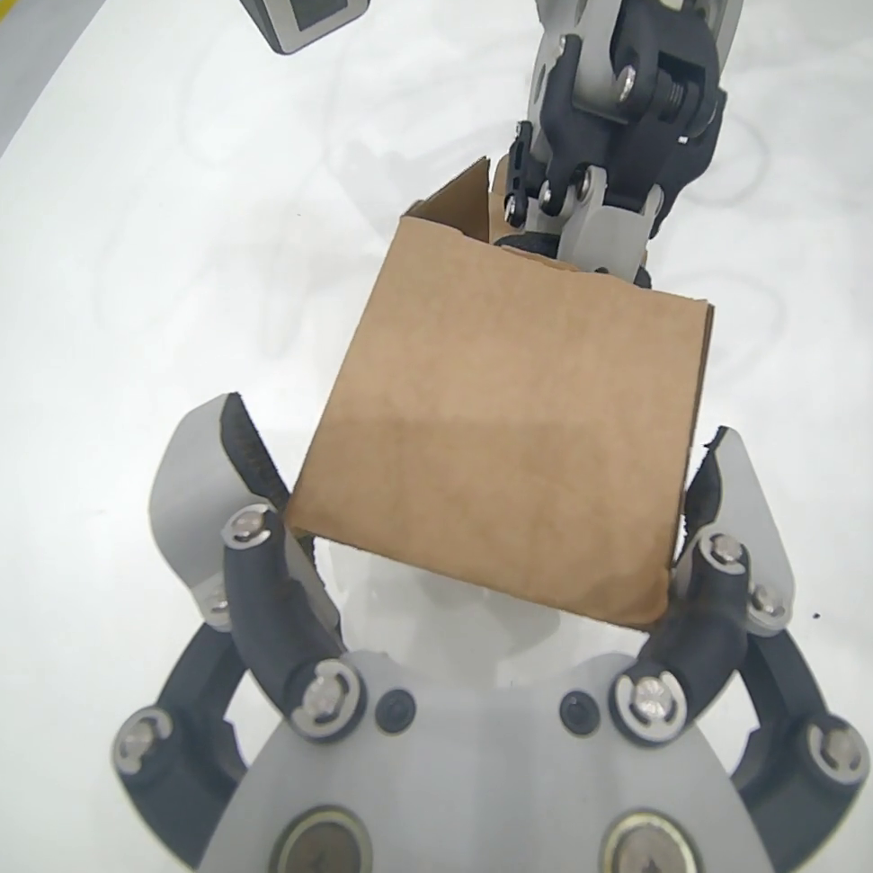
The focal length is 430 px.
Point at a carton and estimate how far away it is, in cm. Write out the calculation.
Position in the image: (520, 432)
Opposite edges: (354, 333), (694, 431)
Size in pixels = sqrt((694 - 354)^2 + (431 - 333)^2) = 354 px
Physical size: about 8.8 cm
Depth = focal length * physical size / size in pixels = 430 * 8.8 / 354 = 10.7 cm
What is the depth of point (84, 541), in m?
0.158
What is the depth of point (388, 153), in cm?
21.6
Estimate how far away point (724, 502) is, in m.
0.093
